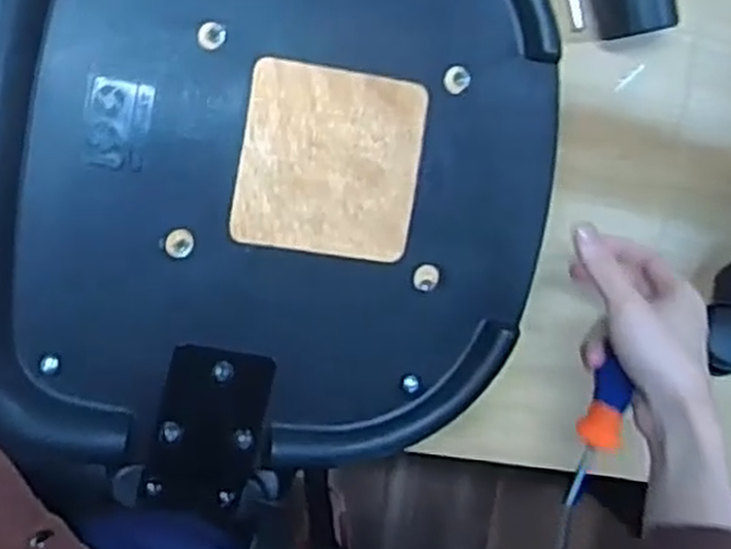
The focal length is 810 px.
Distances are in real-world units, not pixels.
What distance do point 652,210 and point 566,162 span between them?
7.8 cm

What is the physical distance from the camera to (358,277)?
58.2 cm

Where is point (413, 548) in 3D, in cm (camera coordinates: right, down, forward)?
(7.9, 49.7, 161.1)

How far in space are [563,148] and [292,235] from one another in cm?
27.8

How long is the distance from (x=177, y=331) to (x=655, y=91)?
1.500 ft

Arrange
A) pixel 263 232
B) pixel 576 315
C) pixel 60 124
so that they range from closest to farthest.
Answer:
pixel 60 124
pixel 263 232
pixel 576 315

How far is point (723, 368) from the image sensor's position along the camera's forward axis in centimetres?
71.9

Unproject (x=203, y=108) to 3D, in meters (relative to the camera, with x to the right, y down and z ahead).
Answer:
(-0.106, -0.109, 0.518)

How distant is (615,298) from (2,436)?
0.41m

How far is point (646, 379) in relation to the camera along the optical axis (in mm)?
544

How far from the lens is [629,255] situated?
612 millimetres

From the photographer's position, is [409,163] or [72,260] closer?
[72,260]

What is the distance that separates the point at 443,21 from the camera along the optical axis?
1.887ft

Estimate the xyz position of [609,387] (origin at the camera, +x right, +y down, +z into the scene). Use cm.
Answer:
(16.4, 7.4, 60.6)

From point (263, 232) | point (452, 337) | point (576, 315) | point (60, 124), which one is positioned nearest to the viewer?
point (60, 124)

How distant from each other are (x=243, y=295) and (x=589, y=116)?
1.093 feet

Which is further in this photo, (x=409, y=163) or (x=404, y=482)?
(x=404, y=482)

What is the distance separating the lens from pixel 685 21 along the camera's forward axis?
74.4 centimetres

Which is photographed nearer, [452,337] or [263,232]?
[263,232]

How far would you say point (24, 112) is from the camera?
0.47 meters

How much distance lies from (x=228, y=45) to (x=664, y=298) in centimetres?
33.9

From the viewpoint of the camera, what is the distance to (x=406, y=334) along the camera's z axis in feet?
1.97

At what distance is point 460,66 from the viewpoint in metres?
0.58
